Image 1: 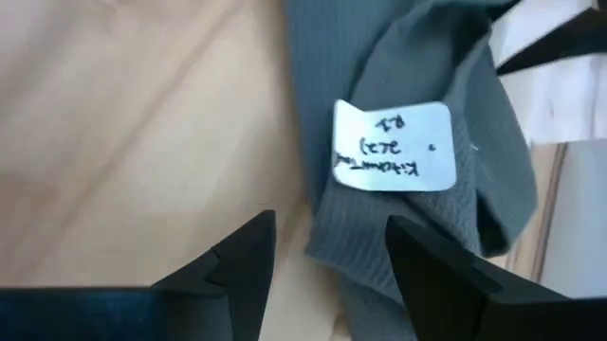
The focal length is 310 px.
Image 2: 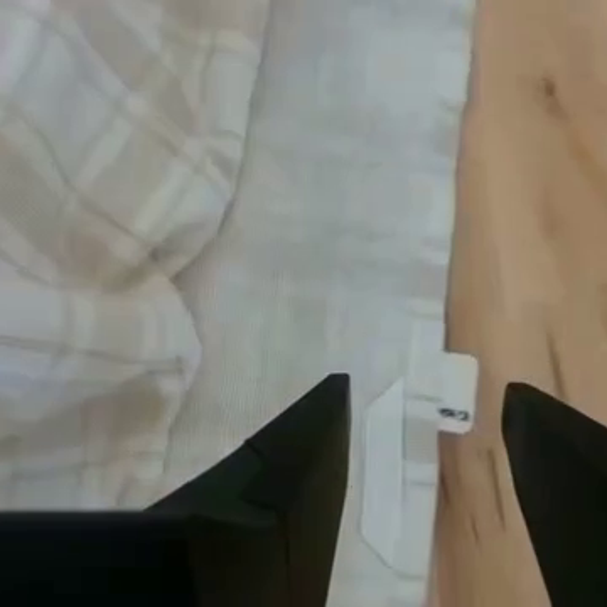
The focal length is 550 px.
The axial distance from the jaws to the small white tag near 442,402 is 5.1 in.
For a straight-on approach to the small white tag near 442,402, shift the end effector 0.8 in to the right and 3.1 in down.
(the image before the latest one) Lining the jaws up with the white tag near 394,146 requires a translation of 1.2 in to the right and 0.6 in up.
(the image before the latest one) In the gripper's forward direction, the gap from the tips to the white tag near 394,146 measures 1.7 in.
